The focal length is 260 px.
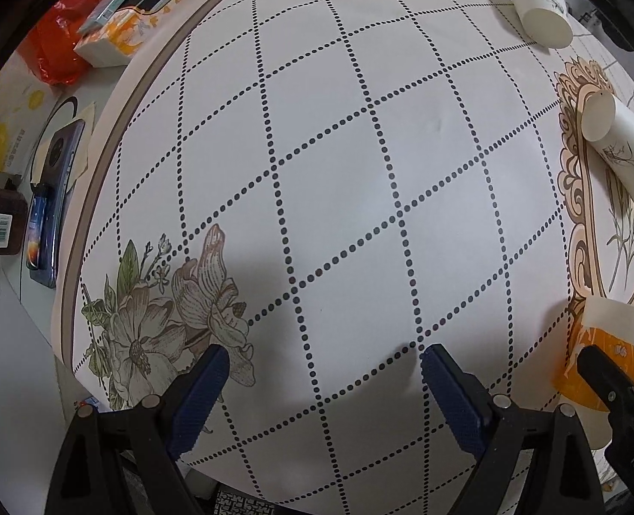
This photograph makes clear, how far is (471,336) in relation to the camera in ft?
0.380

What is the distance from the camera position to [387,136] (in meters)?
0.122

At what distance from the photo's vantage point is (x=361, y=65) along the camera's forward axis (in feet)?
0.407

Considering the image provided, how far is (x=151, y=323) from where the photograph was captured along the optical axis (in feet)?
0.435

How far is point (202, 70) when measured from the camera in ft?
0.439

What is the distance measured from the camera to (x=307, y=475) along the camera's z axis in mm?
121

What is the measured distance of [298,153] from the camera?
0.414 feet

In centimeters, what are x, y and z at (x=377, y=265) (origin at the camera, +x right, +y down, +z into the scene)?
(2.8, 0.4, 12.1)

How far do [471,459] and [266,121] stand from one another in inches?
9.62

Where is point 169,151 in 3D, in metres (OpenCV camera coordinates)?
(-0.091, -0.066, 0.134)

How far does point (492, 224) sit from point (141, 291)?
0.204 metres

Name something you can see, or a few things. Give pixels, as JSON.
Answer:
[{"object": "red bag", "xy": [57, 45]}, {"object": "phone", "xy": [52, 204]}, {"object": "orange-white box", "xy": [108, 37]}, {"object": "dark bottle", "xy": [1, 220]}]

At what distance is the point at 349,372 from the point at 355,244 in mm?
63

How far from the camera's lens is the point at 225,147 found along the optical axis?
0.427 ft

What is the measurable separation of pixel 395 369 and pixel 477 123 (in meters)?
0.145
